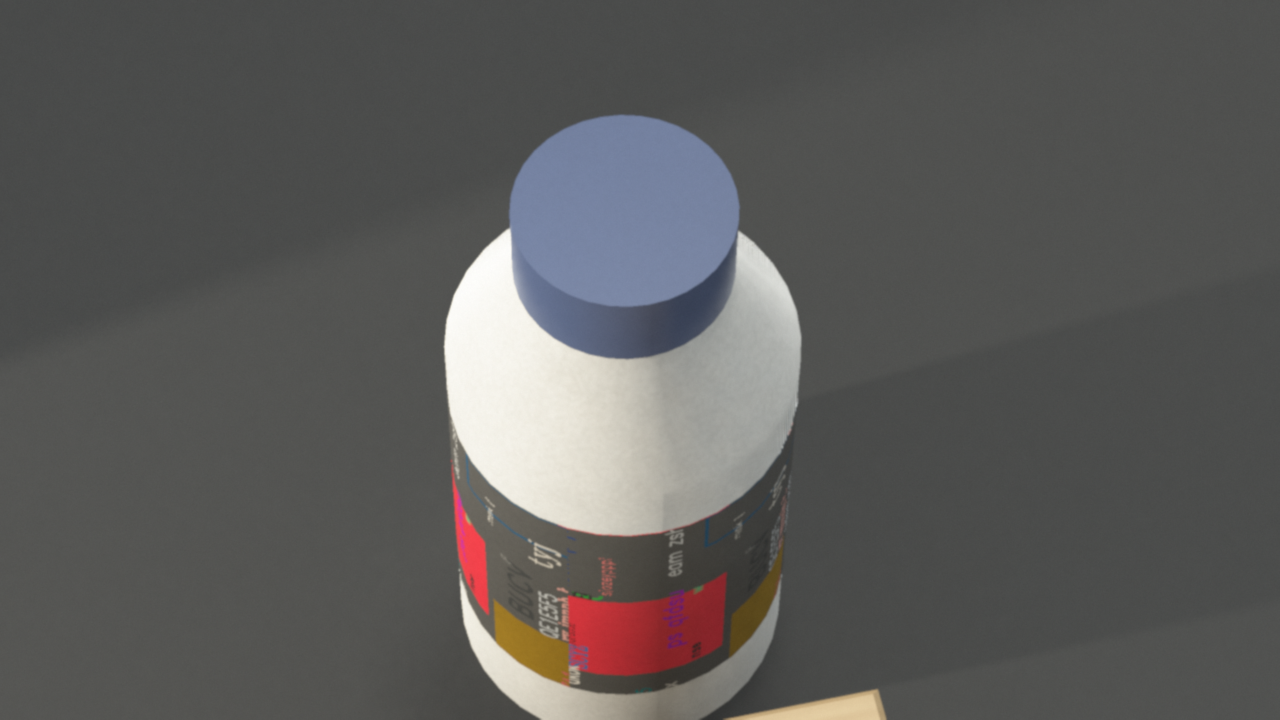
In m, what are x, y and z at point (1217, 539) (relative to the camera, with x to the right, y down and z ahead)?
(0.090, 0.028, 0.586)

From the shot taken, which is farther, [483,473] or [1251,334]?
[1251,334]

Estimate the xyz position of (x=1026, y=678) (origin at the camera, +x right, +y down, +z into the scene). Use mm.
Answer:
(59, 49, 573)

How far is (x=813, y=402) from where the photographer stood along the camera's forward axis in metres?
0.598

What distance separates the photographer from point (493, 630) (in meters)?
0.556

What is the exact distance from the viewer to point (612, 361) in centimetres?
49.3

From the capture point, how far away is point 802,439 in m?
0.595

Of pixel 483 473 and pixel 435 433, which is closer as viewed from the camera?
pixel 483 473

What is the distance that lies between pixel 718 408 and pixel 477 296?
37mm

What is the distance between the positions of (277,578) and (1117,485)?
13.3 centimetres

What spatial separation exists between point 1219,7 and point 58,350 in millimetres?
205

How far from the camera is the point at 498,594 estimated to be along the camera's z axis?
54.4 cm

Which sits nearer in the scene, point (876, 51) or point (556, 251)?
point (556, 251)

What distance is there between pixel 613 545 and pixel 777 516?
0.107ft

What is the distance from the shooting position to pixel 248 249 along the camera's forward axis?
2.010ft

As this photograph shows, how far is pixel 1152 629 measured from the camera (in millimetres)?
578

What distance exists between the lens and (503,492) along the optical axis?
1.691 ft

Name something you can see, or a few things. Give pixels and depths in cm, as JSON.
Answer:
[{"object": "bottle", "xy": [622, 431], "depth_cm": 49.8}]
